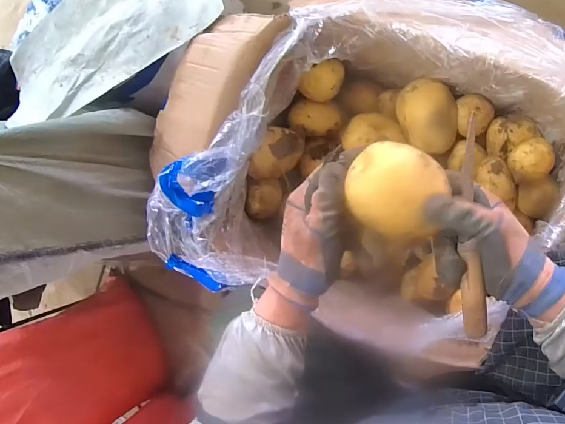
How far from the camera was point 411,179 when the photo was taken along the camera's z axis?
28.0cm

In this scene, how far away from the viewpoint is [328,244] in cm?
32.2

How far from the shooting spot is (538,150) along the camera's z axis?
37.4cm

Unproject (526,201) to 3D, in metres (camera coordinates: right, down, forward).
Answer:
(0.329, -0.012, 0.433)

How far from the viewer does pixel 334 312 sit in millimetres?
479

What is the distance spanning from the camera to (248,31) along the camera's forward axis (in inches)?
18.60

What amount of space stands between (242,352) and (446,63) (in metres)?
0.404

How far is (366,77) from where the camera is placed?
24.35 inches

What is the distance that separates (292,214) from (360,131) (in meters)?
0.269

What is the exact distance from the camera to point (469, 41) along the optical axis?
1.236ft

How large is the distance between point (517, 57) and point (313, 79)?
30.1 centimetres

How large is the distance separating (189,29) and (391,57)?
1.063 ft

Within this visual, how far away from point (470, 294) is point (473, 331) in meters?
0.046

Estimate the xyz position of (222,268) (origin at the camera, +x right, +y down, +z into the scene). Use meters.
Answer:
(-0.082, 0.073, 0.487)

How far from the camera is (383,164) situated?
287 millimetres

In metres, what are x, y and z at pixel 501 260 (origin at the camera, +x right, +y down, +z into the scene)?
(0.173, 0.042, 0.261)

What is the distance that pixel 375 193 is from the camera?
291 millimetres
